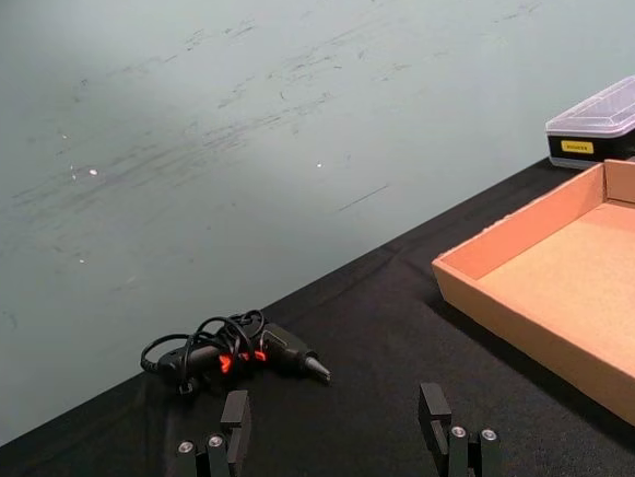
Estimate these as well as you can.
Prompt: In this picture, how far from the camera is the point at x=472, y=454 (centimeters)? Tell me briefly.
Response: The distance between the lens and the point at x=472, y=454 is 13.9 centimeters.

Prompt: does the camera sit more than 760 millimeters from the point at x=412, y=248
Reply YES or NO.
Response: NO

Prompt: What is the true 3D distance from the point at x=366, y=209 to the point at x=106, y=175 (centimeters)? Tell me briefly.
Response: Measured point to point, the point at x=366, y=209 and the point at x=106, y=175 are 42.8 centimeters apart.

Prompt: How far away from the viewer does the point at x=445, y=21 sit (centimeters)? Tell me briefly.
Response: The range from the camera to the point at x=445, y=21 is 71.1 centimeters.

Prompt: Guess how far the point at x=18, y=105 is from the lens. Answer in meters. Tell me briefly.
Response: The distance between the lens and the point at x=18, y=105 is 0.572 meters.

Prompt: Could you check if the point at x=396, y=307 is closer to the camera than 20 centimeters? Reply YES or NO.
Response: NO

